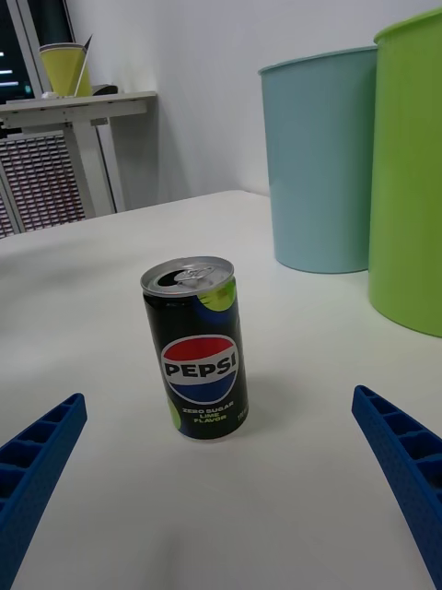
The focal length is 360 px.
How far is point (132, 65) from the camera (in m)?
1.603
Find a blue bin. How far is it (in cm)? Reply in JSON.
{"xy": [318, 159], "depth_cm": 36.7}
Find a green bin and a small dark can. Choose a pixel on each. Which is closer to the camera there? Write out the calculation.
Green bin: pixel (409, 176), depth ≈ 26.3 cm
Small dark can: pixel (195, 348), depth ≈ 19.1 cm
Compare the depths: 19.1 < 26.3
Closer to the camera: small dark can
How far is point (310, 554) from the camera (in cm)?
15.7
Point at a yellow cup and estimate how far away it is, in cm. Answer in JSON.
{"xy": [64, 69], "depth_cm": 156.3}
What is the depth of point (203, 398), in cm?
20.6
